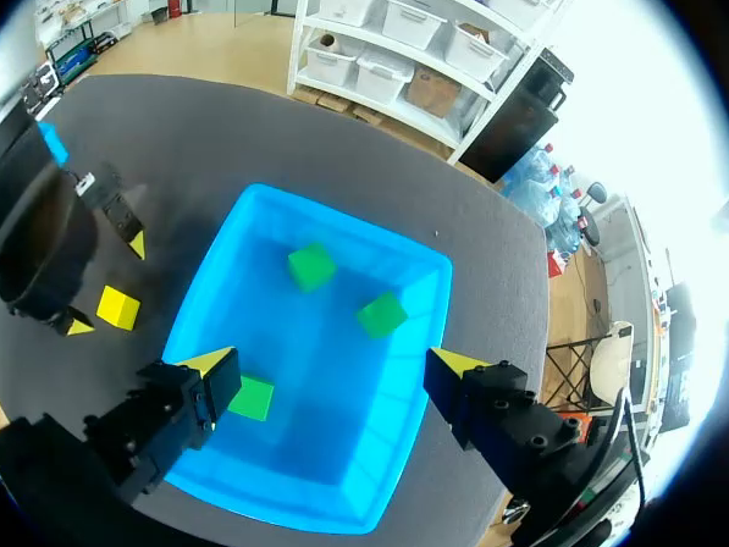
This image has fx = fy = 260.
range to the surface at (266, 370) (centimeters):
19.4
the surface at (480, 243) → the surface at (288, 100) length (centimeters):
33.5
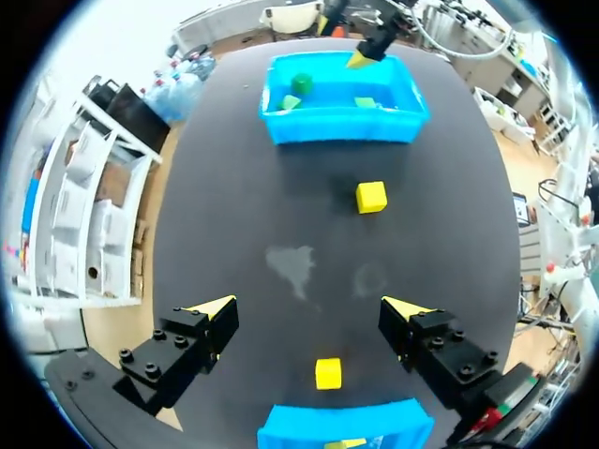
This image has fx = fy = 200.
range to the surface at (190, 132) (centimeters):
33.1
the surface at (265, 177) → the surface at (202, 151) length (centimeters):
14.7
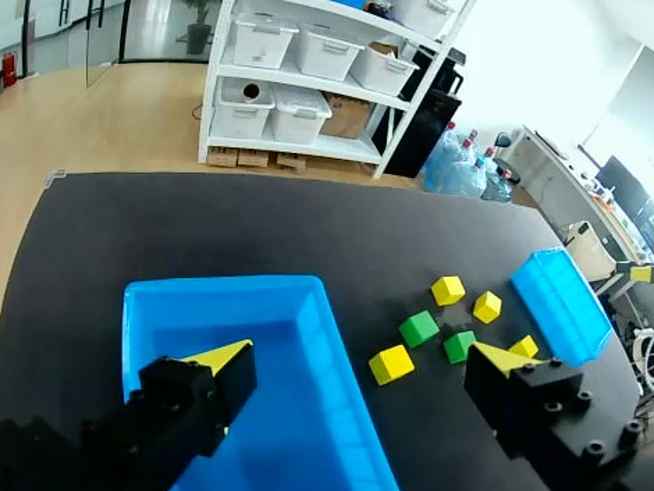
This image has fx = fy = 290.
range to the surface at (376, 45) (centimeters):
130.6
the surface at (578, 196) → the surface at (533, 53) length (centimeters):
153.7
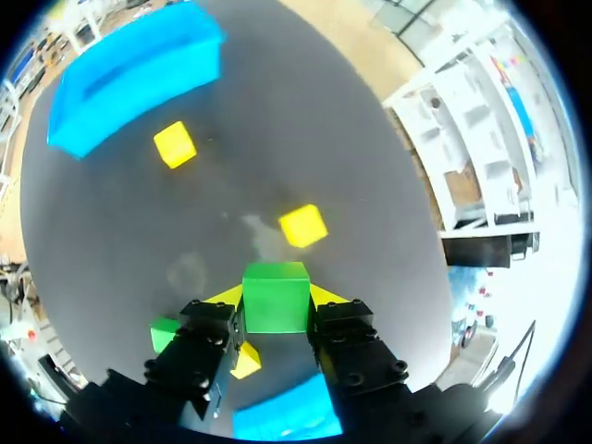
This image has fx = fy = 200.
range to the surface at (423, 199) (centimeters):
24.5
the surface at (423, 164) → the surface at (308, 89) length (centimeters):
133.6
